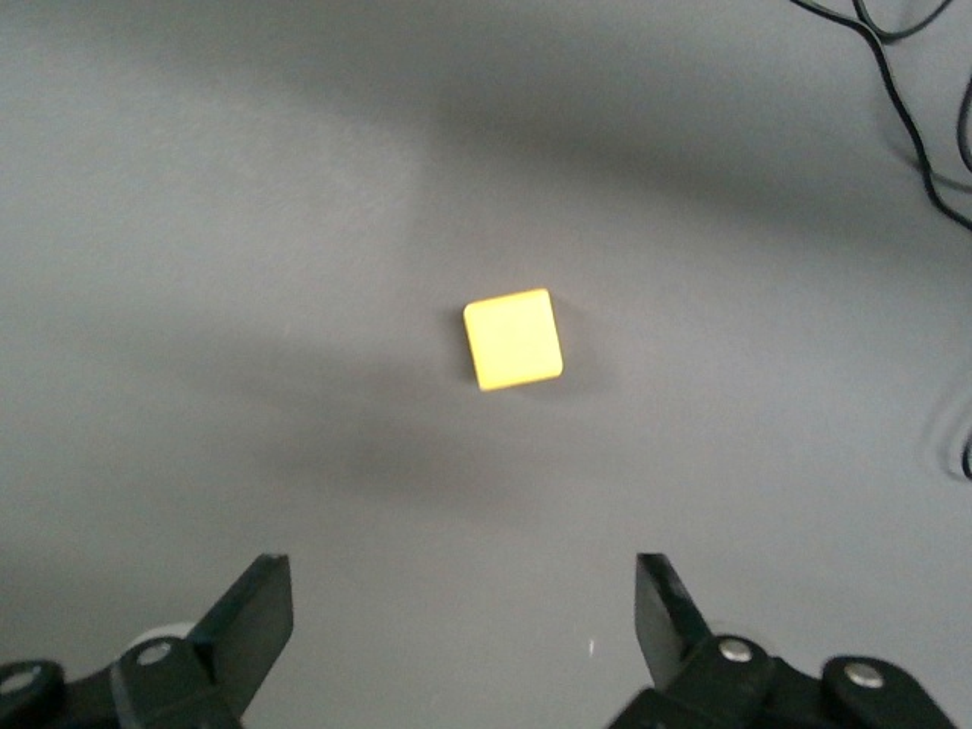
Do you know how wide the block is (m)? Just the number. 0.049
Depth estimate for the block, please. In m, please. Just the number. 0.336
